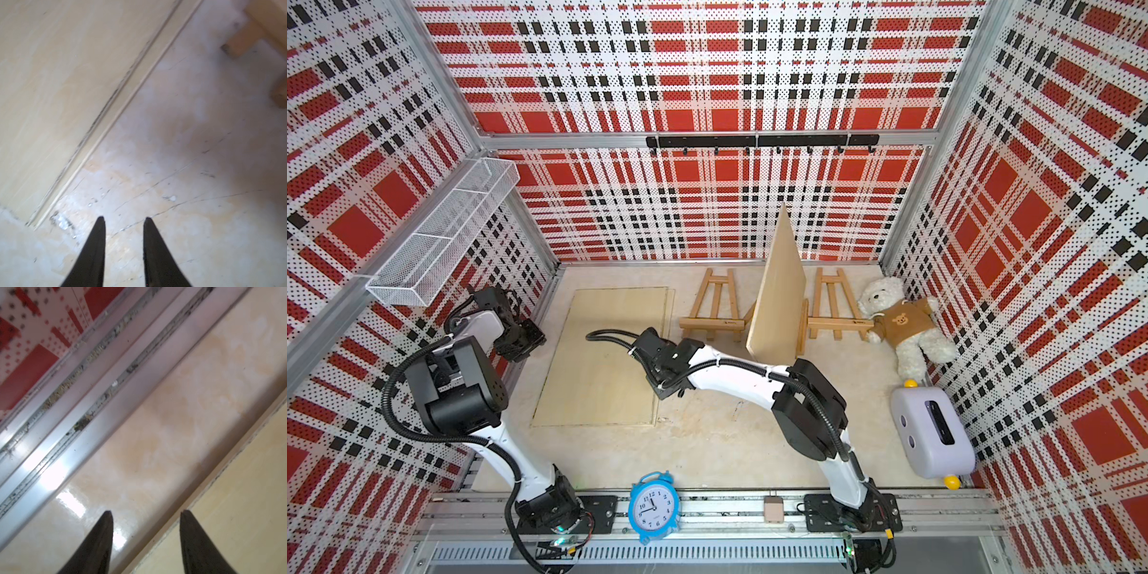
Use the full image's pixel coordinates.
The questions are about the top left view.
Sideways move to line up with the board at column 6, row 73, please. [inches] A rough figure will do. Digits only. Use signs: + is right. -5
How far must the end effector move forward until its tips are level with the board at column 6, row 73 (inches)? A rough figure will do. Digits only. 5
need the TCP aimed at the board at column 6, row 73, camera frame up or down? up
